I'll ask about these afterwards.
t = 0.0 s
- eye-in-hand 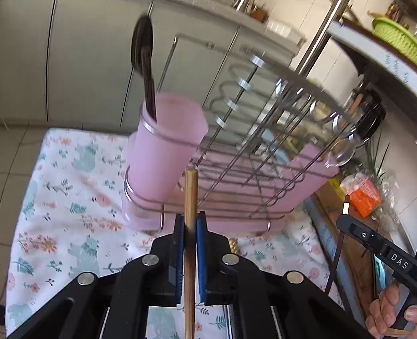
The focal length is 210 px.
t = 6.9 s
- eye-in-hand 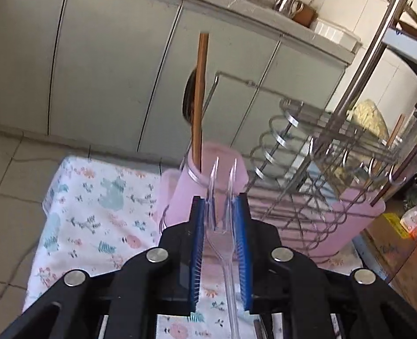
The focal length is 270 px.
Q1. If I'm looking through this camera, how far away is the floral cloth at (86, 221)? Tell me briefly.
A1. The camera is 327 mm from the floral cloth at (86, 221).

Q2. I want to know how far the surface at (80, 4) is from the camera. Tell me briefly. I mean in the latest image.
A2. Around 681 mm.

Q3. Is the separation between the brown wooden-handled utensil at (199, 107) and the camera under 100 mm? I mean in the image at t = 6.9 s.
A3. No.

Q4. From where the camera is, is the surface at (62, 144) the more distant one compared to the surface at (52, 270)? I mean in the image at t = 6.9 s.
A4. Yes.

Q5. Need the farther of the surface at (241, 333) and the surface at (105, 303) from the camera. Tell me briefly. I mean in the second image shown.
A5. The surface at (241, 333) is further away.

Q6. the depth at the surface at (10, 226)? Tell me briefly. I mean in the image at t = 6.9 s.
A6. It's 704 mm away.

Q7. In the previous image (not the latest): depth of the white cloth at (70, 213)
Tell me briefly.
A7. The camera is 223 mm from the white cloth at (70, 213).

